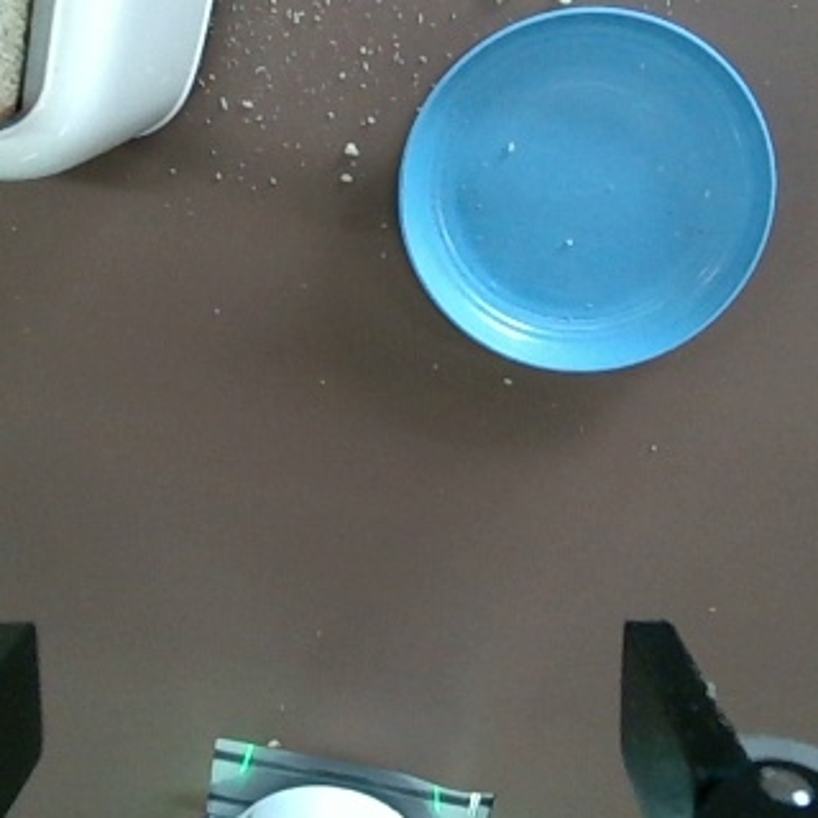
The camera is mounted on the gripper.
the blue plate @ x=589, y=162 L/R of the gripper = Right
end effector to the blue plate axial = 380 millimeters
vertical error from the gripper axis to the blue plate, wrist view = Up by 87 millimeters
